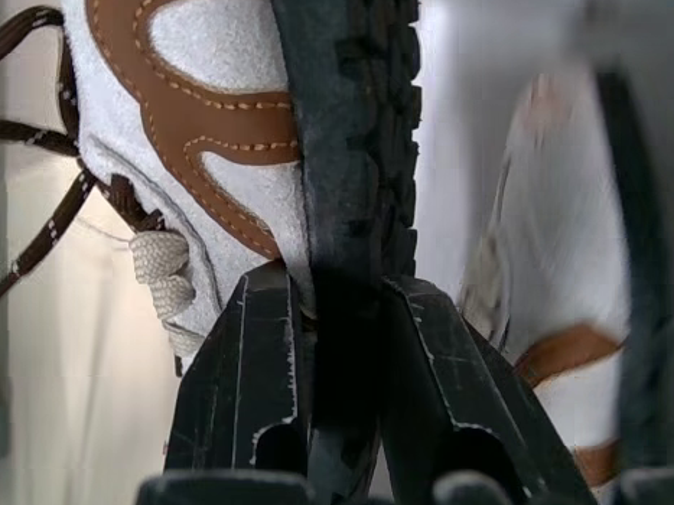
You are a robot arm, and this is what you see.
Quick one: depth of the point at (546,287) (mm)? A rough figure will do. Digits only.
153
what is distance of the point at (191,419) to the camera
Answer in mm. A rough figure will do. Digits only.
63
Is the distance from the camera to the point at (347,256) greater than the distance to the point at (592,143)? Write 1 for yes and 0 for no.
0
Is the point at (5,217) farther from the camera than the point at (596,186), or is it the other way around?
point at (5,217)
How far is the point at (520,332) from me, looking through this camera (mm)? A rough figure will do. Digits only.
157
